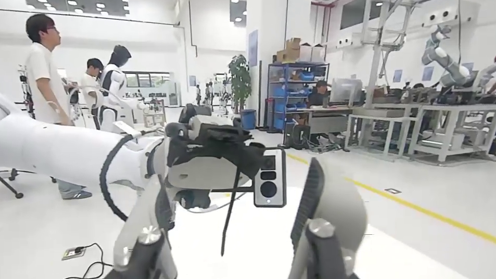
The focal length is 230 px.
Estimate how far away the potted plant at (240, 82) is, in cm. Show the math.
Real span ≈ 122.1 cm
Edges: (237, 55), (244, 108)
Span in pixels = √((244 - 237)² + (108 - 55)²) = 53 px
Depth = focal length · real span / span in pixels = 230 · 122.1 / 53 = 529.9 cm
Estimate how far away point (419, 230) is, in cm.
180.3
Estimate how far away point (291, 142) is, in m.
4.276
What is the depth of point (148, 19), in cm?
629.5
